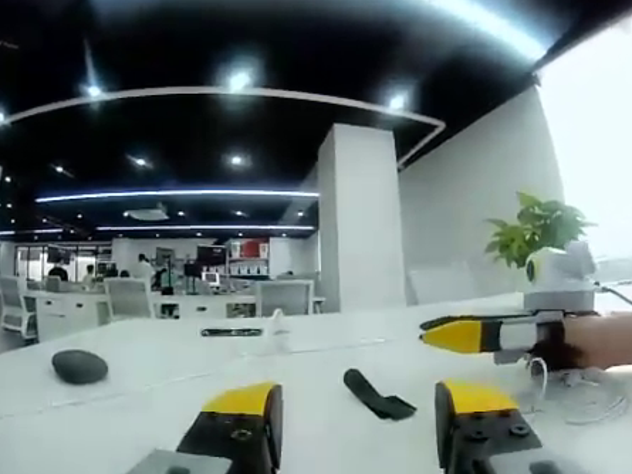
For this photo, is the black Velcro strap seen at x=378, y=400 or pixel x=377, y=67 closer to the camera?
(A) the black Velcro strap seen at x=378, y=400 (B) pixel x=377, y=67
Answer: A
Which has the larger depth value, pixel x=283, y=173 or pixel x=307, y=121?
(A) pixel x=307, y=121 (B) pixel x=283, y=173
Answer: B
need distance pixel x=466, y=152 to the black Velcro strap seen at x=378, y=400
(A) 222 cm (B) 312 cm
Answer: B
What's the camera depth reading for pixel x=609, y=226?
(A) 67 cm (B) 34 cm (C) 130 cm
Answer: C
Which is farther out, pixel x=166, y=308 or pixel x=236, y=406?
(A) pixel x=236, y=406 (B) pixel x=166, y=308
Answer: B
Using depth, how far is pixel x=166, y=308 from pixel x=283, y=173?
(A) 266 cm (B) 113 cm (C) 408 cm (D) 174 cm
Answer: A
